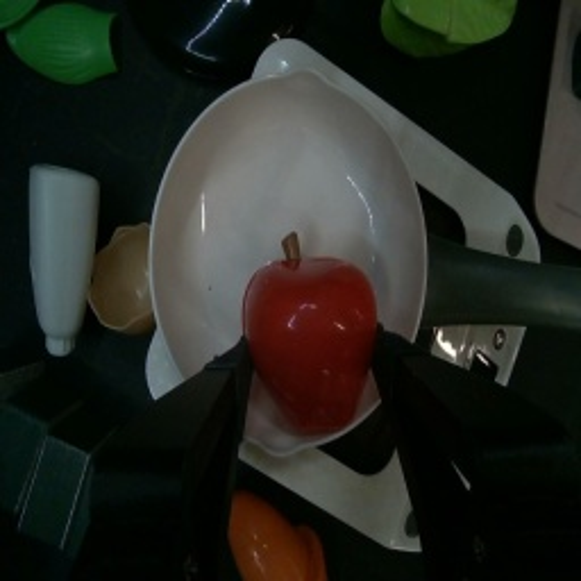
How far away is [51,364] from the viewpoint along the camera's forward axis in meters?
0.179

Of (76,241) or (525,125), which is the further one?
(525,125)

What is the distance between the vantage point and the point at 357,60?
0.190 meters

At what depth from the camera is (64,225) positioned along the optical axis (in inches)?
5.81

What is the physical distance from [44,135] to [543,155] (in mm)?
268

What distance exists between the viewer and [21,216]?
0.175 meters

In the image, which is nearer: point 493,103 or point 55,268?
point 55,268

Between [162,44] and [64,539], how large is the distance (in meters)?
0.179

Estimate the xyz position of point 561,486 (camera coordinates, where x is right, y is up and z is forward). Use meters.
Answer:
(0.053, -0.029, 0.069)

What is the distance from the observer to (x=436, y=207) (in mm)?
188

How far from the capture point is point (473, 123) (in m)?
0.198

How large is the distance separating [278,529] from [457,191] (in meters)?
0.161

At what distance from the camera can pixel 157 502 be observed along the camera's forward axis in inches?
2.73

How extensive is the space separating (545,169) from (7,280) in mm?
292

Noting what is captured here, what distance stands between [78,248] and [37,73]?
3.08 inches

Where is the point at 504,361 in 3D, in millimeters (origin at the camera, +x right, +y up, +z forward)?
(117, -28, 194)

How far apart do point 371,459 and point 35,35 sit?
23.0 centimetres

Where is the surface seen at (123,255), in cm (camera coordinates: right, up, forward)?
(-8.0, 1.4, 16.9)

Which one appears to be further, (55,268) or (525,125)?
(525,125)

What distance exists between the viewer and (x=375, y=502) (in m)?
0.184

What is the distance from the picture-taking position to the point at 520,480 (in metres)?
0.069
